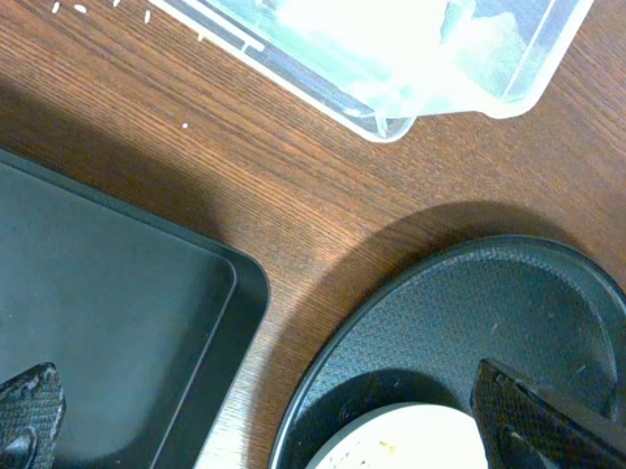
The black tray located at (509, 300) lies to the gripper's right.
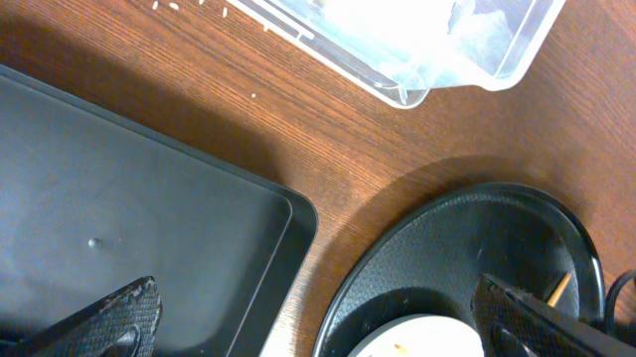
The black tray located at (498, 229) lies to the gripper's right.
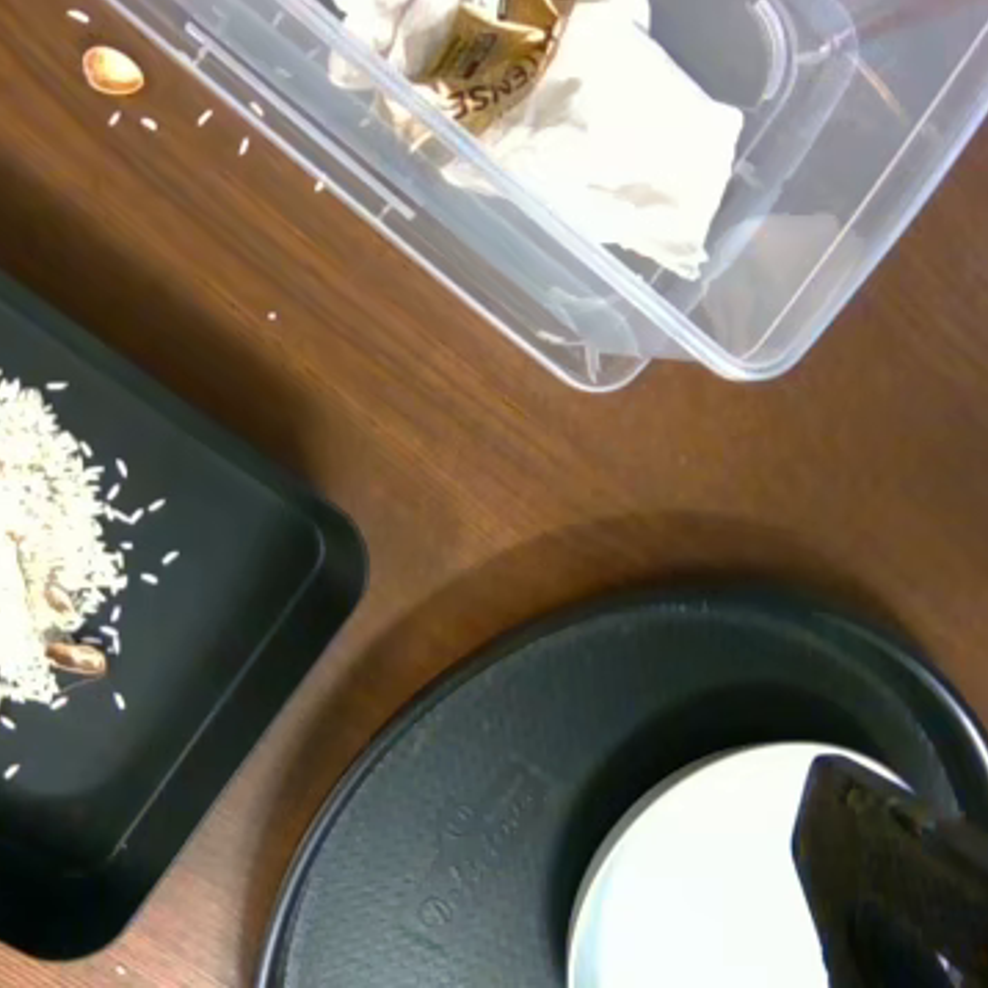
The black tray located at (655, 680) lies to the gripper's right.
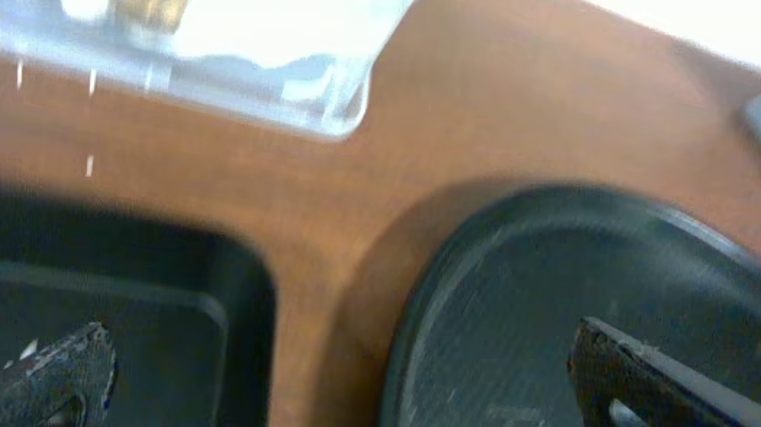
The shallow black tray located at (21, 265) lies to the gripper's left.
